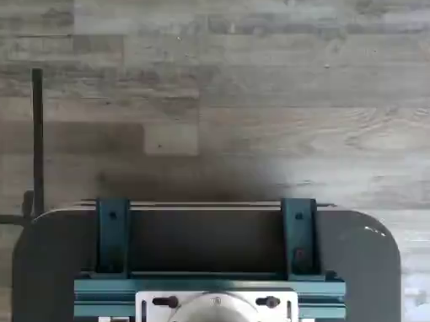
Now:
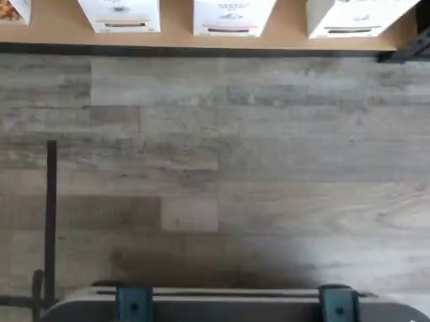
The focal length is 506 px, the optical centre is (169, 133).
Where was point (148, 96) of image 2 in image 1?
[131, 25]
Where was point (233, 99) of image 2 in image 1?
[213, 28]
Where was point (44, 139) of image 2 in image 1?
[29, 68]
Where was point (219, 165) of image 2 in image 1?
[200, 93]
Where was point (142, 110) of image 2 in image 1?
[125, 39]
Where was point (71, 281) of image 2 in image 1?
[59, 200]
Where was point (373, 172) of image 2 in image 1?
[347, 98]
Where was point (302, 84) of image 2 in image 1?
[281, 12]
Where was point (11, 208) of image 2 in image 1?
[0, 134]
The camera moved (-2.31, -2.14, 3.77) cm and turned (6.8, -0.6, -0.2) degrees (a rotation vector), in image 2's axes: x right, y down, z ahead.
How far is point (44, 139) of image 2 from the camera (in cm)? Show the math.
In image 1: (29, 68)
Lens distortion: small
With the camera's turn undone = (29, 68) rotated by (-6.8, 0.6, 0.2) degrees = (36, 128)
Disparity in y = 128 - 139 = -11 px
Pixels from centre = 128 - 133 = -5 px
Depth = (focal length * move down - pixels from centre * move ahead) / disparity = (506 * (-2.14) - (-5) * 3.77) / (-11) = (-1082.84 - (-18.85)) / (-11) = -1063.99 / (-11) = 96.7 cm
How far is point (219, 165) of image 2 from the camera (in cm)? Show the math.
In image 1: (200, 93)
Lens distortion: small
With the camera's turn undone = (200, 93) rotated by (-6.8, 0.6, 0.2) degrees = (205, 153)
Disparity in x = 205 - 219 = -14 px
Pixels from centre = 205 - 169 = 36 px
Depth = (focal length * move right - pixels from centre * move ahead) / disparity = (506 * (-2.31) - 36 * 3.77) / (-14) = (-1168.86 - 135.72) / (-14) = -1304.58 / (-14) = 93.2 cm
